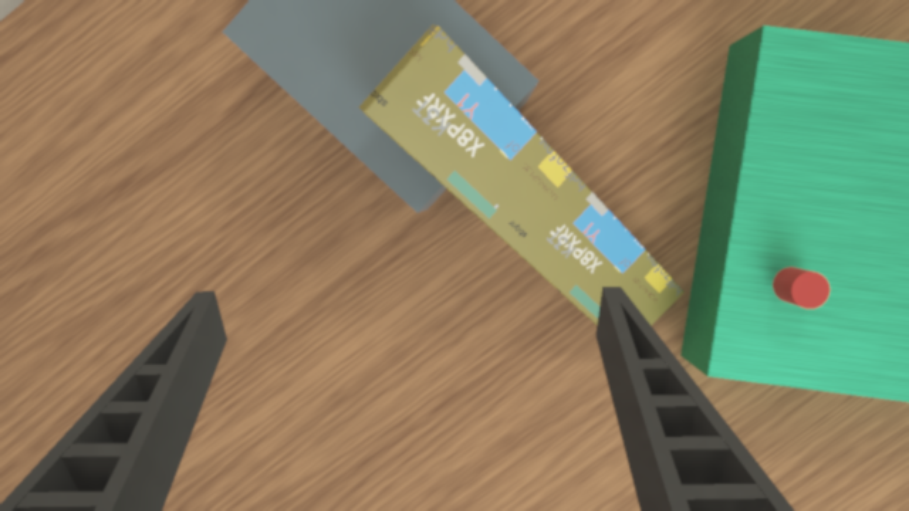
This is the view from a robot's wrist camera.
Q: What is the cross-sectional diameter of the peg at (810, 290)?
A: 1.6 cm.
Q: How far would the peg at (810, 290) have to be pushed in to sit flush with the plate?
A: 1.8 cm.
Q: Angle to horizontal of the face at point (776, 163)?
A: 0°.
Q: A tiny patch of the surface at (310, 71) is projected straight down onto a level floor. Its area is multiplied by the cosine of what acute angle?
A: 0°.
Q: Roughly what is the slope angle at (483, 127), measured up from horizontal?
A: 28°.
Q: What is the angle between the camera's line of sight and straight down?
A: 5°.
